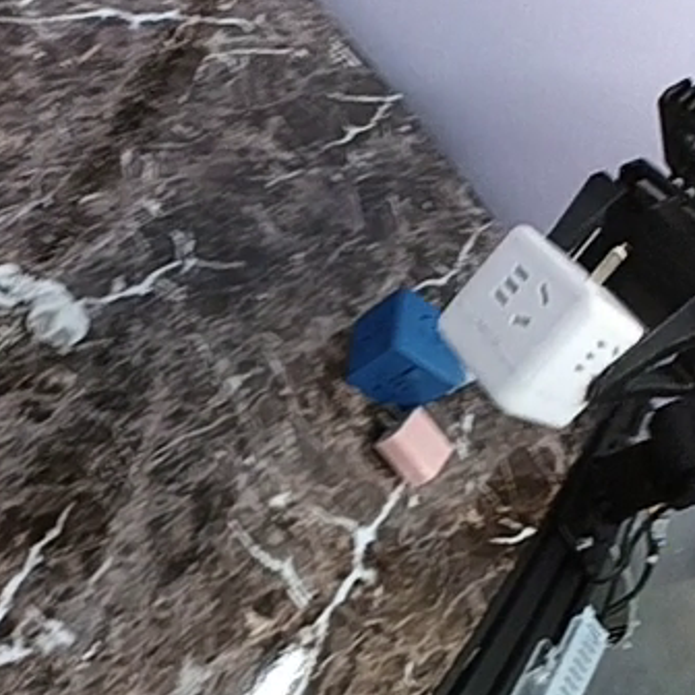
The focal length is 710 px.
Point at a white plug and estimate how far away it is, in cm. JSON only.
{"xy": [534, 329], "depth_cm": 25.6}
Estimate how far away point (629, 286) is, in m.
0.330
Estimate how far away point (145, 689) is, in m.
0.342
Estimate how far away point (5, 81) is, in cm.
42.0
